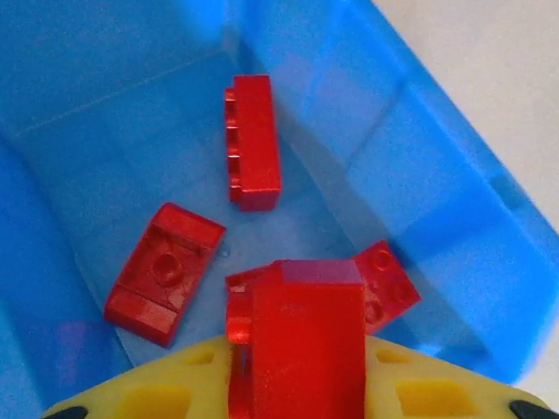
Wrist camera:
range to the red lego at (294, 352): 0.073 m
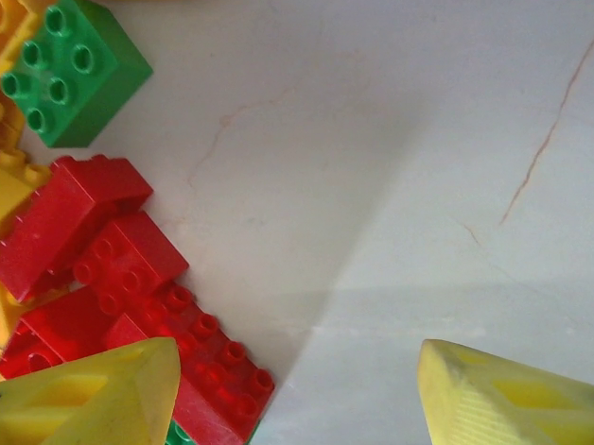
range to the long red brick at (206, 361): 0.141 m
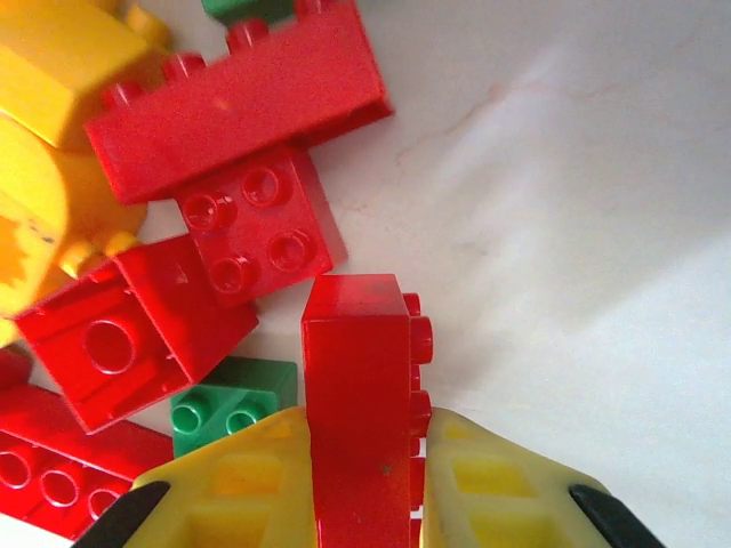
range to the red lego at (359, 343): 0.077 m
